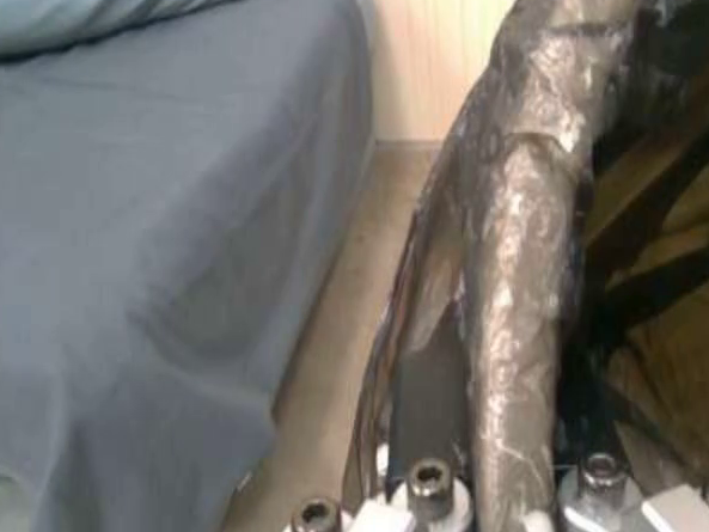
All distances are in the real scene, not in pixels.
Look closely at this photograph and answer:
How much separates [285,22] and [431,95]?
0.360 meters

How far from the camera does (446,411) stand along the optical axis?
115 mm

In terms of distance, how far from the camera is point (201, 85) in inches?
29.79

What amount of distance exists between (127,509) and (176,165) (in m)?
0.261

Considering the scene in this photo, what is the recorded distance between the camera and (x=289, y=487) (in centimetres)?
71.8

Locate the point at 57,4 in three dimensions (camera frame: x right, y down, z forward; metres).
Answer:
(-0.404, -0.269, 0.893)

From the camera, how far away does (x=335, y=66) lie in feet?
2.844

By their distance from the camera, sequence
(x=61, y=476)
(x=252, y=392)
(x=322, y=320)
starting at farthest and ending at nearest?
(x=322, y=320), (x=252, y=392), (x=61, y=476)

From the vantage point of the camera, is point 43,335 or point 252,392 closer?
point 43,335

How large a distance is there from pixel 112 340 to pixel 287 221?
0.267 metres

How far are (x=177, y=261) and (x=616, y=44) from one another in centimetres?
47.6

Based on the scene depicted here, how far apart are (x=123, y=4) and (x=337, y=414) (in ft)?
1.758

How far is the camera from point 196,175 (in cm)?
61.1

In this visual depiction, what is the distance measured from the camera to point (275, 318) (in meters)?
0.667

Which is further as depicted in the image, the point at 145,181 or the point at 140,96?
the point at 140,96

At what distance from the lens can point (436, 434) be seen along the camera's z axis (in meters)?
0.111

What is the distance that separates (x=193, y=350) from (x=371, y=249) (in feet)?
1.650

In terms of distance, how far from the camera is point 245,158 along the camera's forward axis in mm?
653

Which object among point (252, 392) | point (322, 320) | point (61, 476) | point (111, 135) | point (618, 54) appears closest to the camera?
point (618, 54)

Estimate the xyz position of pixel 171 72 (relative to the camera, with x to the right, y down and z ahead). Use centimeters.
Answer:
(-22.9, -18.3, 80.1)

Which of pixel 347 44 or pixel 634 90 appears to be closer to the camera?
pixel 634 90

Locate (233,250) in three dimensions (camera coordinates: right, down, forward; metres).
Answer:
(-0.116, -0.010, 0.604)

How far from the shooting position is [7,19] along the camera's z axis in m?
0.898
